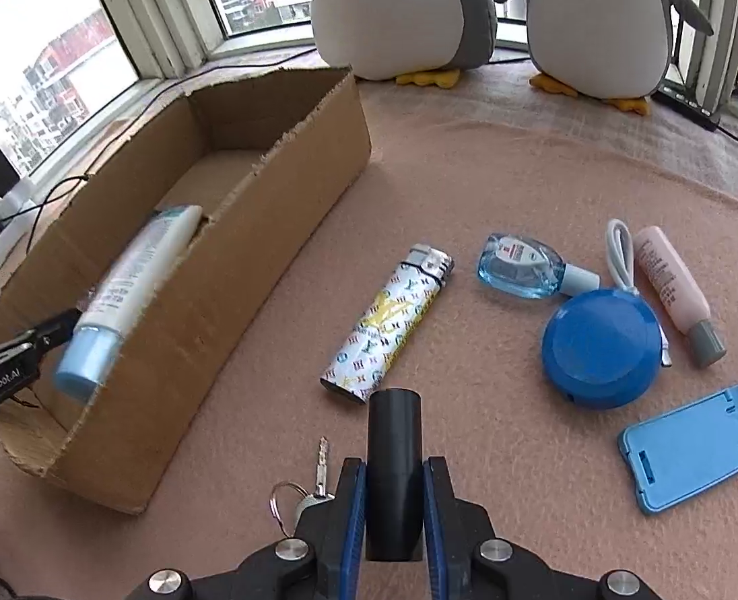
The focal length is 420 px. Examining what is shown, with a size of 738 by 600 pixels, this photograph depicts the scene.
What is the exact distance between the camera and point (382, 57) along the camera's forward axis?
1.080ft

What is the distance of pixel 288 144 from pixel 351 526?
0.16 m

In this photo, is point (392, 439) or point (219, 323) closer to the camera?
point (392, 439)

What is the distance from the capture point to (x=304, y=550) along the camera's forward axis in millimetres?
72

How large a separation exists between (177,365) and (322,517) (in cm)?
10.0

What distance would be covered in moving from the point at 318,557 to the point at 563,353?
11.7cm

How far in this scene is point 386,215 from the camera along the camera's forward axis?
0.23 metres

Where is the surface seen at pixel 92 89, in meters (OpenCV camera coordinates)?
(-0.441, -0.357, 0.497)

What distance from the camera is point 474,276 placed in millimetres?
194

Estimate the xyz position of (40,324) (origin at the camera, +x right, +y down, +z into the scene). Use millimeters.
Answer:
(-201, 6, 196)

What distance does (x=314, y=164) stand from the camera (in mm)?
207

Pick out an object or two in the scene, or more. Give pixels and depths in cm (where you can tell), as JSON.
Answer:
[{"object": "clear blue bottle", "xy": [520, 266]}, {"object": "patterned lighter", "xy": [388, 326], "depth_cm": 17.4}, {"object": "black cylinder", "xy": [393, 441], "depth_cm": 11.4}, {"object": "blue phone stand", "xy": [701, 448], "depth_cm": 11.7}, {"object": "box", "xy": [230, 273], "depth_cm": 17.5}, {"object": "blue round case", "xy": [600, 347], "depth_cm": 13.7}]

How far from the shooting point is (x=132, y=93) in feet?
1.77

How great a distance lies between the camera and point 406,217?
227 millimetres

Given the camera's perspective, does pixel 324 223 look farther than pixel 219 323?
Yes

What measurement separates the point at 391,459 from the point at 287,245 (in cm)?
13.2

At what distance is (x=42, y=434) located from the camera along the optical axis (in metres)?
0.17
